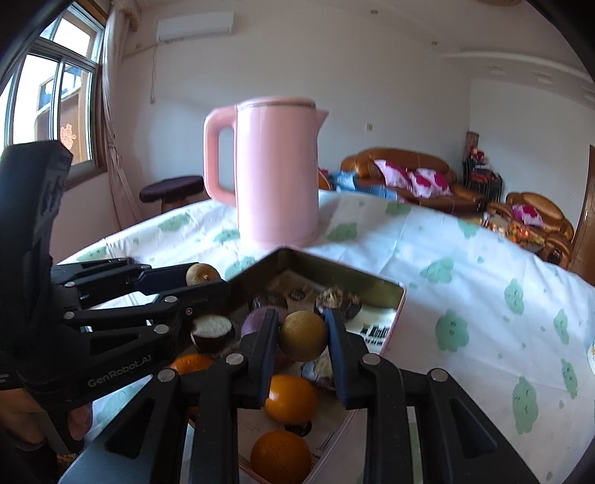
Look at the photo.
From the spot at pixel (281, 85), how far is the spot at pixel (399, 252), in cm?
It's about 243.4 cm.
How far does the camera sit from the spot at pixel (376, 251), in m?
That's 0.350 m.
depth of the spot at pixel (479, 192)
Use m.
Close to 2.789 m.
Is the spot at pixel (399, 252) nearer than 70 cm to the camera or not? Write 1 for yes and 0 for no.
1
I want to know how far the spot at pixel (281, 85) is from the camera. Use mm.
Approximately 1931 mm.
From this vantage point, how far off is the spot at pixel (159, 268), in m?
Around 0.140 m.
